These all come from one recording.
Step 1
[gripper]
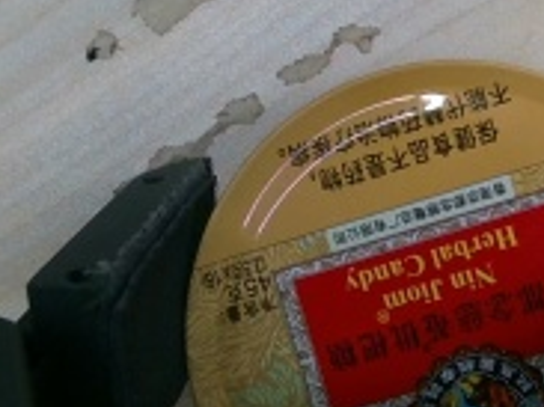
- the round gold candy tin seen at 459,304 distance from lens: 0.07 metres
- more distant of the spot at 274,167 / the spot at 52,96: the spot at 52,96
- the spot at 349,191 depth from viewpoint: 0.07 metres
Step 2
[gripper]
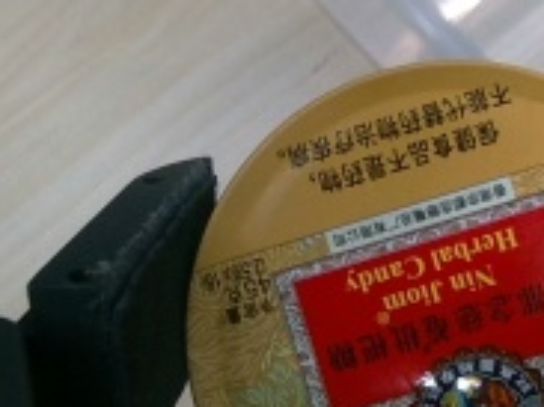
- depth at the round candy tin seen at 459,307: 0.07 metres
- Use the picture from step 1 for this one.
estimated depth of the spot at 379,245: 0.07 metres
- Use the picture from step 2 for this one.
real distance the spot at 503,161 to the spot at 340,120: 0.02 metres
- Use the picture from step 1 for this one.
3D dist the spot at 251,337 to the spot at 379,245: 0.02 metres
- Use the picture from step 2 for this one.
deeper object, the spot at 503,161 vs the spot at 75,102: the spot at 75,102
